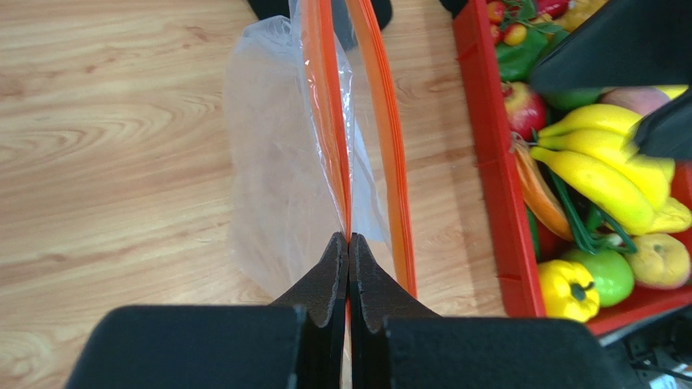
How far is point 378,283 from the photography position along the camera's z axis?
0.308ft

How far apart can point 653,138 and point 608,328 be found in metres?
0.34

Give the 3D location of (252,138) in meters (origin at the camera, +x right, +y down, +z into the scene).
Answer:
(-0.109, -0.066, 0.388)

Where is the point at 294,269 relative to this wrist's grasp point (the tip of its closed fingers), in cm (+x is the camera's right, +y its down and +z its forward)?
(-6.2, 6.0, 23.9)

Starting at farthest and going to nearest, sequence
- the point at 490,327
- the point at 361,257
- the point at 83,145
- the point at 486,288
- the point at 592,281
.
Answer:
1. the point at 486,288
2. the point at 592,281
3. the point at 83,145
4. the point at 361,257
5. the point at 490,327

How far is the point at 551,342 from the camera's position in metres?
0.03

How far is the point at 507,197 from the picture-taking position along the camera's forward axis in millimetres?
397

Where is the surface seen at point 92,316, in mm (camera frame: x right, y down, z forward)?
(-250, 115, 335)

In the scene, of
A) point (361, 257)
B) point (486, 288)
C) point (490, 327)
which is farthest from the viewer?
point (486, 288)

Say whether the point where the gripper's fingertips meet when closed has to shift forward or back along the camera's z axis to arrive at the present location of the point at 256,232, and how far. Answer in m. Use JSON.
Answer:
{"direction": "forward", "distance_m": 0.231}

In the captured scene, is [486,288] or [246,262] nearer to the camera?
[246,262]

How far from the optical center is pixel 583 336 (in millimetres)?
32

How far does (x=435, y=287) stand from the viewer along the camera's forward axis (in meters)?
0.43

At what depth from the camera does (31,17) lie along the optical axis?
344mm

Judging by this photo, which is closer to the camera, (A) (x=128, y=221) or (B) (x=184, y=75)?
(A) (x=128, y=221)

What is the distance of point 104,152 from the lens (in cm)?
35.1

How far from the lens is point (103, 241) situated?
0.34 m

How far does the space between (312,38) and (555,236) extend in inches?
16.95

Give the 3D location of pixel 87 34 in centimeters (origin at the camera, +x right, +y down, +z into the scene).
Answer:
(-27.0, -16.7, 35.6)

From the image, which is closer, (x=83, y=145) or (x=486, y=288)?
(x=83, y=145)

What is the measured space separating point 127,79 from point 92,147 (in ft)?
0.26

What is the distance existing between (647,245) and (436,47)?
35.5cm

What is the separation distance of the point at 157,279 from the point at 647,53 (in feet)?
1.36

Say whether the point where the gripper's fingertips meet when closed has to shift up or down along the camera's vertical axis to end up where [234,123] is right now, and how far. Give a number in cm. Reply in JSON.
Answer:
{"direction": "up", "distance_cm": 10.1}

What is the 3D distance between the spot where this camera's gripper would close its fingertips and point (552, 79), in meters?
0.13

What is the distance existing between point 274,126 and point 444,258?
260mm

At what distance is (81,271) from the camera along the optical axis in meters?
0.34
